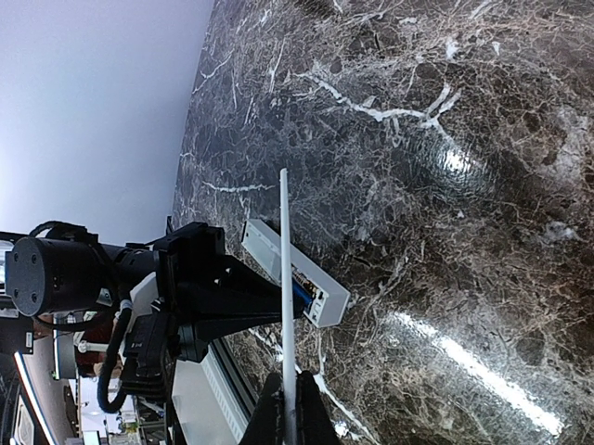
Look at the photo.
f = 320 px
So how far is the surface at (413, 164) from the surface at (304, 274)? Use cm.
11.3 cm
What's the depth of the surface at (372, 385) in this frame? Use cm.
19.6 cm
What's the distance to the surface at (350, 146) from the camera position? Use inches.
9.1 in
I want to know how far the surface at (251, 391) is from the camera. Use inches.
14.1 in
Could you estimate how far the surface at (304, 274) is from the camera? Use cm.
23.8 cm
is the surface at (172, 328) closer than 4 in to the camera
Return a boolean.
false
